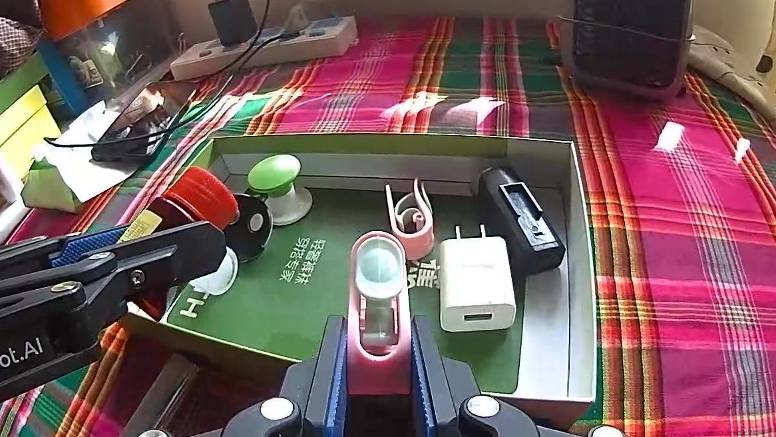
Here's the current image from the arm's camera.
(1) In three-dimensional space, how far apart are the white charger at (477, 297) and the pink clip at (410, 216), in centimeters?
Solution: 6.8
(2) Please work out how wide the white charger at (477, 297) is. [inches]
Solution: 1.3
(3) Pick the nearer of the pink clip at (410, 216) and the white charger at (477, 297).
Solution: white charger
